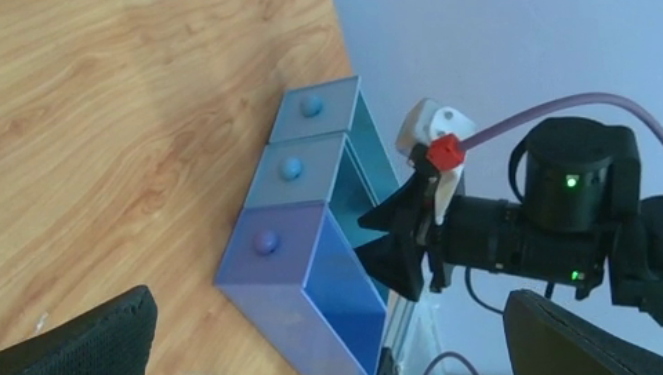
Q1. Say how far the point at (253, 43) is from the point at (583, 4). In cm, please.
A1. Roughly 38.6cm.

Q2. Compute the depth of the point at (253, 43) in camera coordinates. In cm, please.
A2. Roughly 53.3cm.

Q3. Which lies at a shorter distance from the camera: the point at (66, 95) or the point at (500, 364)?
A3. The point at (66, 95).

